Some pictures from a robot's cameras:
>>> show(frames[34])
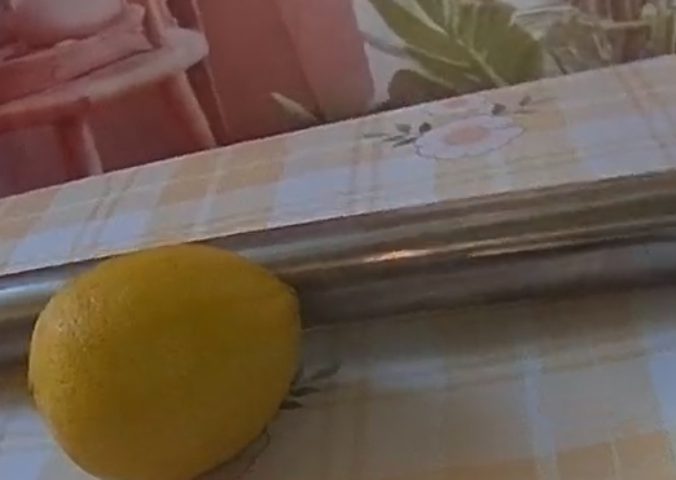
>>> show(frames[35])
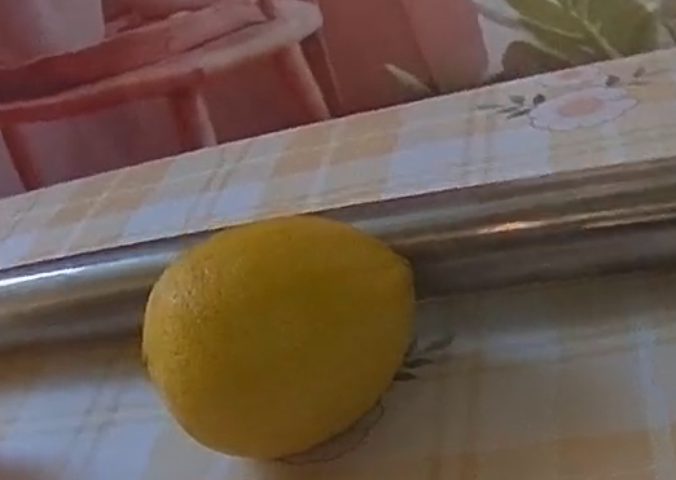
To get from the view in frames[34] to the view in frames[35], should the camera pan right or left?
left

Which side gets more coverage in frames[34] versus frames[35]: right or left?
right

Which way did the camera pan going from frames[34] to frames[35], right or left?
left

